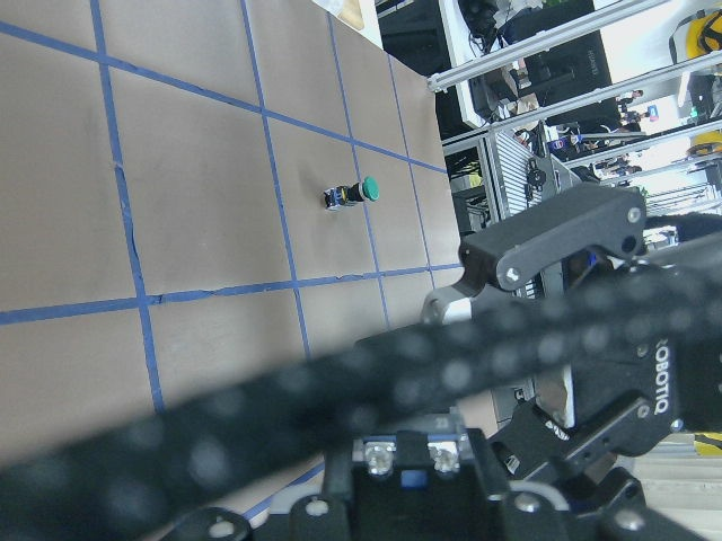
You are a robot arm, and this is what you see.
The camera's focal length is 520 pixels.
please estimate depth for point x=67, y=396
Give it in centimetres. Number only.
Answer:
41.8
Checking: how far is point x=544, y=344 from my camera right now? Give it in centimetres. Number only.
Answer:
16.5
the depth at point x=424, y=115? Give it in centimetres. Number only.
Answer:
126.1
please estimate depth for point x=396, y=319
Give it in centimetres. Number only.
Answer:
94.0
What depth does the camera see point x=600, y=327 at? Give it in centimetres. Number only.
Answer:
17.2
farther from camera: point x=28, y=141 than point x=223, y=18? Reply YES or NO.
Answer:
NO
What's the spatial distance between point x=424, y=115 and point x=28, y=141? Give it in centimetres. Number only.
Answer:
97.0
